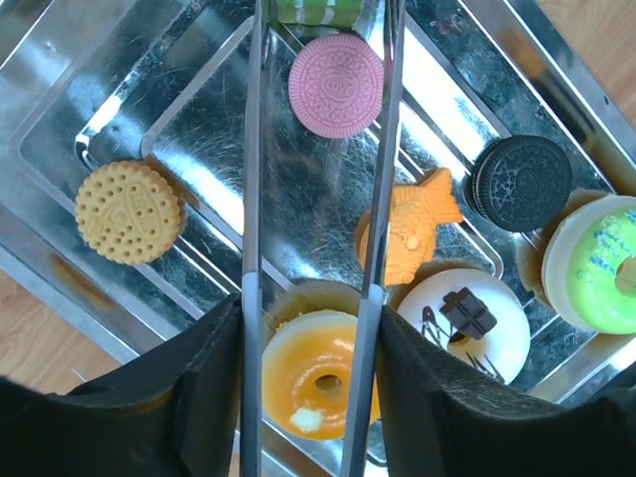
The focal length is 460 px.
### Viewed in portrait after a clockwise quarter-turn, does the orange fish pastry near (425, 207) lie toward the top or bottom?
bottom

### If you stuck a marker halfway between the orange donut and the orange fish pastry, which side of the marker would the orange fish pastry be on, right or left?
right

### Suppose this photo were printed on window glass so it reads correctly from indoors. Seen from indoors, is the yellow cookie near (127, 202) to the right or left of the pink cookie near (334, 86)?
left

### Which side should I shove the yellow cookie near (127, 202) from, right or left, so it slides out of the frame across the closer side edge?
right

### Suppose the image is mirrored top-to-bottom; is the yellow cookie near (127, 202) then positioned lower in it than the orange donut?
yes

